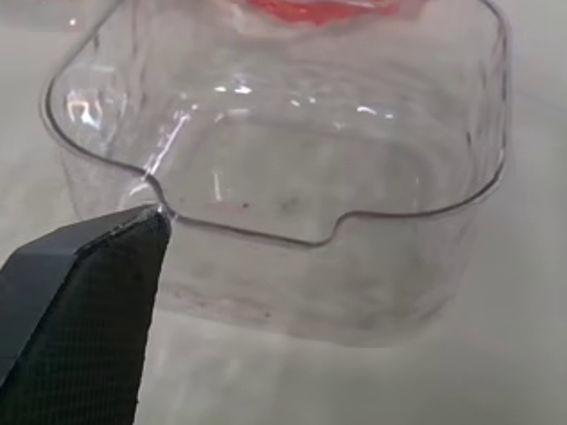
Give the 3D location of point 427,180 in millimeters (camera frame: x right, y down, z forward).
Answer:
(65, -14, 312)

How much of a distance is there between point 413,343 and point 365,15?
226 millimetres

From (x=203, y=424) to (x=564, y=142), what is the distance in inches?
8.72

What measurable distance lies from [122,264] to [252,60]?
291 millimetres

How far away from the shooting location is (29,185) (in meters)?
0.294

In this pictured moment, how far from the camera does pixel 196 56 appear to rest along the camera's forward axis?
1.183ft

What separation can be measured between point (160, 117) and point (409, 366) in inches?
6.42

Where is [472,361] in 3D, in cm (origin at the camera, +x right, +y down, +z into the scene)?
(6.7, 5.2, 24.6)

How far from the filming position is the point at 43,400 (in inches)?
2.60

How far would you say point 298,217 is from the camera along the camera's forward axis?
0.292 m

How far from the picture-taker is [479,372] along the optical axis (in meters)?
0.243

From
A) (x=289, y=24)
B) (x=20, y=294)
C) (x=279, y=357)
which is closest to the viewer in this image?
(x=20, y=294)

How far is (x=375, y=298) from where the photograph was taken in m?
0.259

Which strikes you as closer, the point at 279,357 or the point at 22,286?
the point at 22,286

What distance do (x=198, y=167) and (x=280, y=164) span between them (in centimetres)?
3.6

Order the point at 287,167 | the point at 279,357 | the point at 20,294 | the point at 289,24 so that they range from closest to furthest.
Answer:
the point at 20,294 → the point at 279,357 → the point at 287,167 → the point at 289,24

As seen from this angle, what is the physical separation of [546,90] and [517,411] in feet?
0.655

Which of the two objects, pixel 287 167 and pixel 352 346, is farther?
pixel 287 167

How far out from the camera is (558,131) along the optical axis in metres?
0.343

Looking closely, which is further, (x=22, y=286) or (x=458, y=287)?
(x=458, y=287)

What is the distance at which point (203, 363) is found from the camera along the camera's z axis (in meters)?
0.242

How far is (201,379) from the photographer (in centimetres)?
23.8

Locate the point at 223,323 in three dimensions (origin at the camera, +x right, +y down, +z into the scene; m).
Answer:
(-0.021, 0.039, 0.253)
